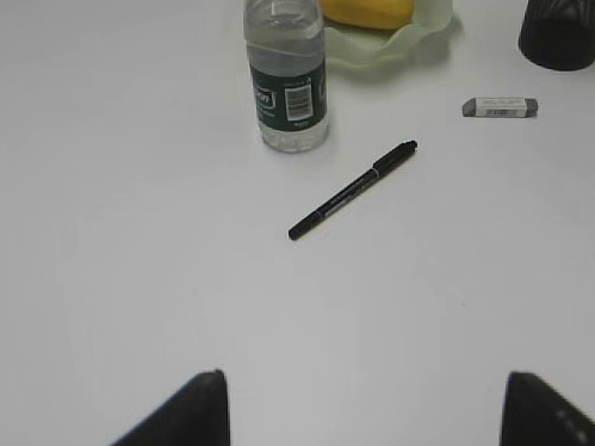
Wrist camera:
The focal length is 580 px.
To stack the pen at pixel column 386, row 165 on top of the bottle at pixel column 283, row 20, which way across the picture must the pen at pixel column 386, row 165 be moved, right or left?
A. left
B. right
A
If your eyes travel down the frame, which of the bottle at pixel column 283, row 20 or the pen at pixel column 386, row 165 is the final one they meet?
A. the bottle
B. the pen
B
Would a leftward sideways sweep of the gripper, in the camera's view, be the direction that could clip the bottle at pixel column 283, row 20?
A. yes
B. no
A
